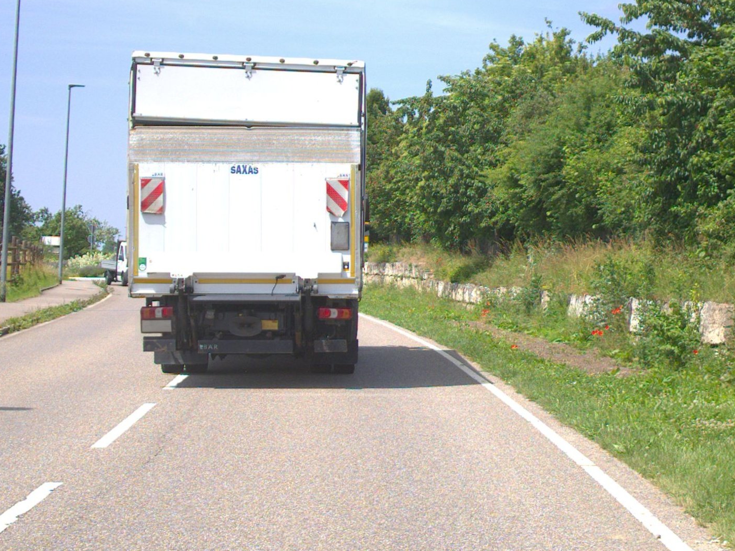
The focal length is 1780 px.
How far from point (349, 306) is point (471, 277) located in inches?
1383

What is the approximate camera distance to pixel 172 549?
9147mm

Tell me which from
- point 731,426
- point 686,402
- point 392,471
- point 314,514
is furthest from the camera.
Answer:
point 686,402

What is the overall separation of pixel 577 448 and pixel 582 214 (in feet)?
100

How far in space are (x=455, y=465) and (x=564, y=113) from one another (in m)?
39.1

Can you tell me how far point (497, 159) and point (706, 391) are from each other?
108 ft

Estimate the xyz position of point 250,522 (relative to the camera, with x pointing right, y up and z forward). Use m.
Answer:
(-0.65, -1.37, 9.97)

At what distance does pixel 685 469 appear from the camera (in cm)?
1177

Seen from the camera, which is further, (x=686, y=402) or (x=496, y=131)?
(x=496, y=131)

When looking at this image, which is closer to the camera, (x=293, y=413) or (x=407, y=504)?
(x=407, y=504)

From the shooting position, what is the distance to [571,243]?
44.4m

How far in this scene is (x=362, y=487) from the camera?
37.3 feet

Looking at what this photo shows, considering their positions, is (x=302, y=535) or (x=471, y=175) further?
(x=471, y=175)

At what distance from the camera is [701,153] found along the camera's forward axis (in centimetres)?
3127

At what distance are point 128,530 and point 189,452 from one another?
372 centimetres

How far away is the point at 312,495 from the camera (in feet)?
36.4

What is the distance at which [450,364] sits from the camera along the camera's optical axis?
23.8 metres

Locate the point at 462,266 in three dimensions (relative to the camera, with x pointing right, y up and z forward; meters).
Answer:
(3.08, 0.29, 57.71)

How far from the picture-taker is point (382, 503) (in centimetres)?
1079

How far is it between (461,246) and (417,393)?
43.4 metres

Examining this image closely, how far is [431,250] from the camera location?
6870 centimetres

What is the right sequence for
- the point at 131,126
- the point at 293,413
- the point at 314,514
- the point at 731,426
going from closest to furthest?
1. the point at 314,514
2. the point at 731,426
3. the point at 293,413
4. the point at 131,126

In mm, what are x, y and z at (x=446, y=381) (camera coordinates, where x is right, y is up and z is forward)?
(924, -1225, 20678)
